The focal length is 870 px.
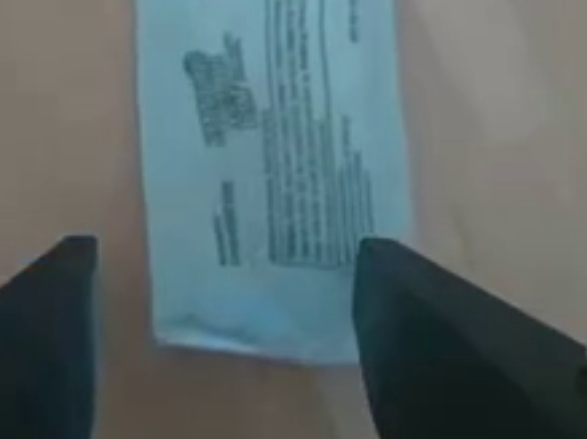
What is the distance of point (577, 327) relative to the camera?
0.124 meters

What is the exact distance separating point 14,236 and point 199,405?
0.032m

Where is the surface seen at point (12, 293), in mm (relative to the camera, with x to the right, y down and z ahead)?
(-28, 7, 85)

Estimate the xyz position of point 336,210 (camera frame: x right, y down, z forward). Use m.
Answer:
(0.005, -0.001, 0.119)

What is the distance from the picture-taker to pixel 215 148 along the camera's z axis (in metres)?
0.116

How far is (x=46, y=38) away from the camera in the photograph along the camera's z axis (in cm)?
11.3

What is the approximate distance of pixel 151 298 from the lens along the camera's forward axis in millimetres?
113

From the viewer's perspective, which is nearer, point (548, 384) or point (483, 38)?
point (548, 384)

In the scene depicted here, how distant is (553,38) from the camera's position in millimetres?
127

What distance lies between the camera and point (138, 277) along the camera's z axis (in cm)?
11.3

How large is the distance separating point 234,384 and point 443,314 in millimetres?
36

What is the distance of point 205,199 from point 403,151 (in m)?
0.028

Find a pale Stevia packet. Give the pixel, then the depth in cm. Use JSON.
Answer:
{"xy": [266, 116], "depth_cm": 11.8}

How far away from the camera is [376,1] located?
12.2 cm

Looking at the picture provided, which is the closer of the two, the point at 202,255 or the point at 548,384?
the point at 548,384

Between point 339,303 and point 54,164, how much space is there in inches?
1.63

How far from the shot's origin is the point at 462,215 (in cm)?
12.2
